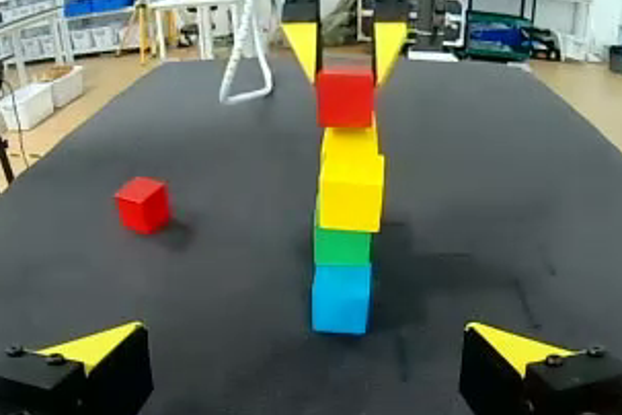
(1) Numbering the items starting from the image's right edge, which gets number 1, the yellow cube at (352, 183) or the red cube at (140, 202)?
Solution: The yellow cube.
(2) If the yellow cube at (352, 183) were turned to face the red cube at (140, 202), would it be facing to the right or left in the photo?
Solution: Left.
